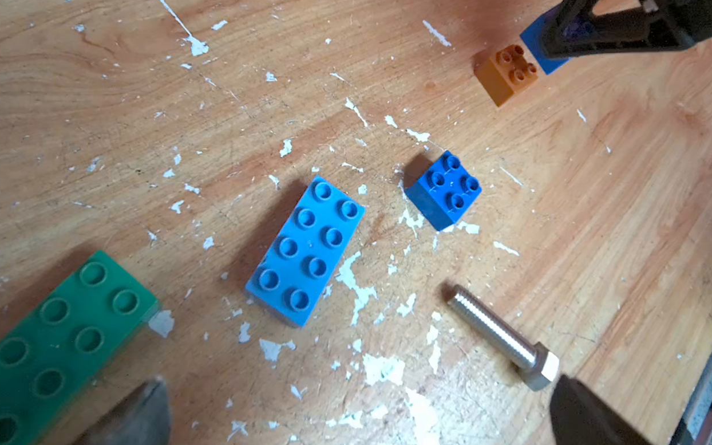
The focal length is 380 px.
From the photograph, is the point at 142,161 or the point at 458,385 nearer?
the point at 142,161

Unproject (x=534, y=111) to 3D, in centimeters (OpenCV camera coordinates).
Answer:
(14.1, -8.3, 29.7)

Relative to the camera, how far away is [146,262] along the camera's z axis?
0.591ft

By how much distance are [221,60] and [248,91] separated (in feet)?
0.078

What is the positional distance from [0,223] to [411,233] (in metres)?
0.197

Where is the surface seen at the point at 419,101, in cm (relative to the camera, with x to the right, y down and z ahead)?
(4.4, -7.9, 26.0)

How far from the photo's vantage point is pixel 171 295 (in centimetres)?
18.1

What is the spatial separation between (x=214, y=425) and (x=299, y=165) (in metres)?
0.123

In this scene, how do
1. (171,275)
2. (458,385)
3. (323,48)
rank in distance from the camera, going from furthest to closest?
(323,48) > (458,385) > (171,275)

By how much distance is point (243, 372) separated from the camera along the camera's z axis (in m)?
0.183

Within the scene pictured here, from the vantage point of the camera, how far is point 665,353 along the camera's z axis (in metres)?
0.274

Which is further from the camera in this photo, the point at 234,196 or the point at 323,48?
the point at 323,48

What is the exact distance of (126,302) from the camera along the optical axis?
15.8cm

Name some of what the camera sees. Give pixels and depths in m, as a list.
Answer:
- green brick [49,353]: 0.148 m

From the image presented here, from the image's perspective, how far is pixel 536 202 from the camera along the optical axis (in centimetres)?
27.1

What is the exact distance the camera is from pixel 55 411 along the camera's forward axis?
0.144 metres

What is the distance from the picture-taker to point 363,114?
0.242 metres

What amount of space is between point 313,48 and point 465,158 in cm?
12.3
